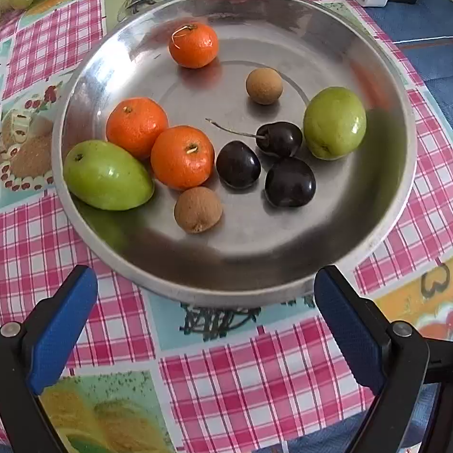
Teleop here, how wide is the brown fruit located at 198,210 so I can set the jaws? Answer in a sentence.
The physical width of the brown fruit located at 198,210 comes out to 1in.
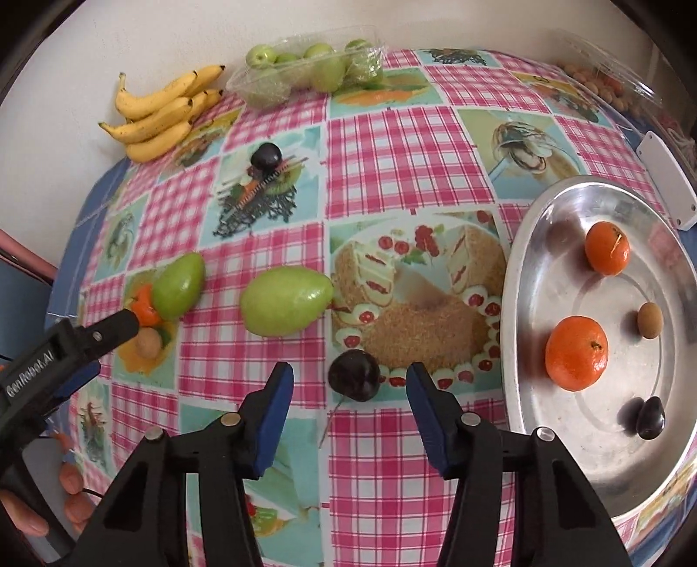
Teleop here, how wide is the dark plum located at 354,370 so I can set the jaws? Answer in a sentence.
The physical width of the dark plum located at 354,370 comes out to 1in.
